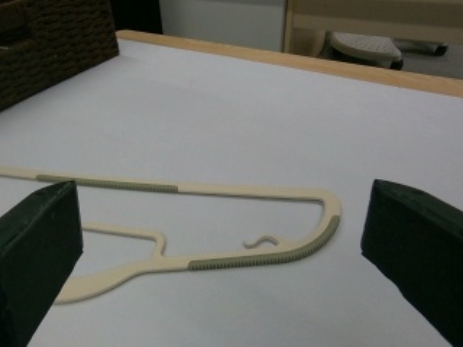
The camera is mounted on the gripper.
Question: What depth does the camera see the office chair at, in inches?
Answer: approx. 65.3 inches

